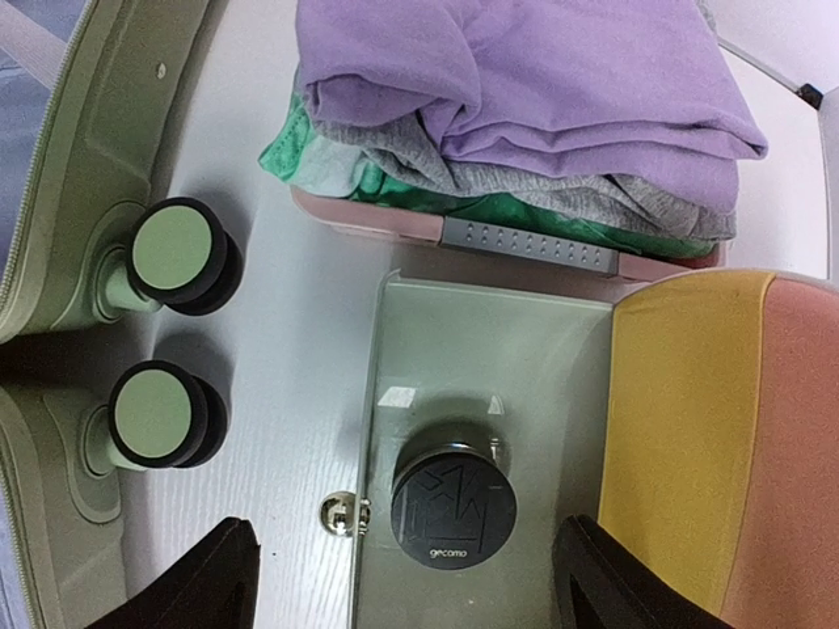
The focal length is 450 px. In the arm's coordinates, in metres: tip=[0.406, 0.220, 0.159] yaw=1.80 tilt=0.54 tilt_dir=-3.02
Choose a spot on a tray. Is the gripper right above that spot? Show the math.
Tray: at (433, 355)
Spot straight below the gripper: (388, 427)
Gap right in the picture ≈ 0.017 m
Gap up in the picture ≈ 0.042 m
Picture right, in the arm's axes = (cos(yaw), sin(yaw)) = (cos(1.80), sin(1.80)) = (-0.227, 0.974)
Picture up, in the arm's axes = (-sin(yaw), cos(yaw)) = (-0.974, -0.227)
Move = gap right · picture right + gap up · picture up = 0.017 · (-0.227, 0.974) + 0.042 · (-0.974, -0.227) = (-0.045, 0.007) m
Target = tip + move = (0.406, 0.220) + (-0.045, 0.007) = (0.361, 0.227) m
Distance to move = √((-0.045)² + 0.007²) = 0.046 m
Lined up (within 0.02 m)? 0.046 ≥ 0.02, so no
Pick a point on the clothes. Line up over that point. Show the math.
Clothes: at (525, 79)
Spot straight below the gripper: (388, 427)
Gap right in the picture ≈ 0.050 m
Gap up in the picture ≈ 0.145 m
Picture right, in the arm's axes = (cos(yaw), sin(yaw)) = (cos(1.80), sin(1.80)) = (-0.227, 0.974)
Picture up, in the arm's axes = (-sin(yaw), cos(yaw)) = (-0.974, -0.227)
Move = gap right · picture right + gap up · picture up = 0.050 · (-0.227, 0.974) + 0.145 · (-0.974, -0.227) = (-0.153, 0.016) m
Target = tip + move = (0.406, 0.220) + (-0.153, 0.016) = (0.253, 0.236) m
Distance to move = √((-0.153)² + 0.016²) = 0.154 m
Lined up before the move (within 0.02 m)? 0.154 ≥ 0.02, so no
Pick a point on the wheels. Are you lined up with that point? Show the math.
Wheels: at (177, 253)
Spot straight below the gripper: (388, 427)
Gap right in the picture ≈ -0.106 m
Gap up in the picture ≈ 0.092 m
Picture right, in the arm's axes = (cos(yaw), sin(yaw)) = (cos(1.80), sin(1.80)) = (-0.227, 0.974)
Picture up, in the arm's axes = (-sin(yaw), cos(yaw)) = (-0.974, -0.227)
Move = gap right · picture right + gap up · picture up = -0.106 · (-0.227, 0.974) + 0.092 · (-0.974, -0.227) = (-0.066, -0.124) m
Target = tip + move = (0.406, 0.220) + (-0.066, -0.124) = (0.340, 0.096) m
Distance to move = √((-0.066)² + (-0.124)²) = 0.140 m
Lined up (within 0.02 m)? 0.140 ≥ 0.02, so no
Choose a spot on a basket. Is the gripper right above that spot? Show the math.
Basket: at (355, 214)
Spot straight below the gripper: (388, 427)
Gap right in the picture ≈ -0.014 m
Gap up in the picture ≈ 0.100 m
Picture right, in the arm's axes = (cos(yaw), sin(yaw)) = (cos(1.80), sin(1.80)) = (-0.227, 0.974)
Picture up, in the arm's axes = (-sin(yaw), cos(yaw)) = (-0.974, -0.227)
Move = gap right · picture right + gap up · picture up = -0.014 · (-0.227, 0.974) + 0.100 · (-0.974, -0.227) = (-0.094, -0.036) m
Target = tip + move = (0.406, 0.220) + (-0.094, -0.036) = (0.312, 0.184) m
Distance to move = √((-0.094)² + (-0.036)²) = 0.101 m
Lined up (within 0.02 m)? 0.101 ≥ 0.02, so no
